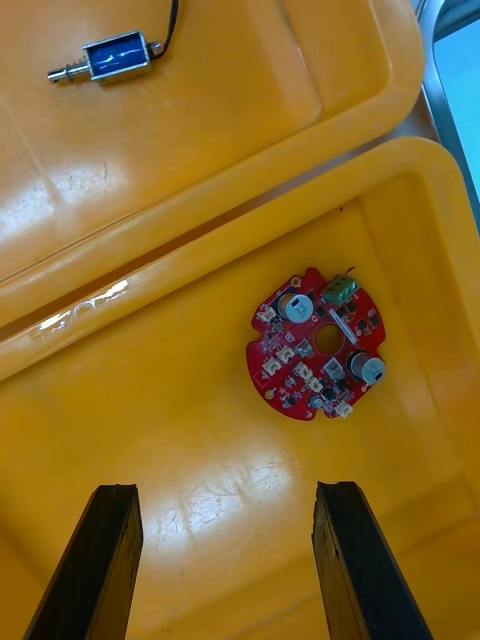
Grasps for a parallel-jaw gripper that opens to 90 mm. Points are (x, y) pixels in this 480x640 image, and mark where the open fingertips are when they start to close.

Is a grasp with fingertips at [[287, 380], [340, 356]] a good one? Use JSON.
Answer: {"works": false, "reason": "too_narrow"}

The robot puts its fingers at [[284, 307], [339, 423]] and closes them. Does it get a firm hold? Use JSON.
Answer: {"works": false, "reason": "finger_hits_object"}

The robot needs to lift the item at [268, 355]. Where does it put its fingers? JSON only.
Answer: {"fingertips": [[250, 400], [376, 337]]}

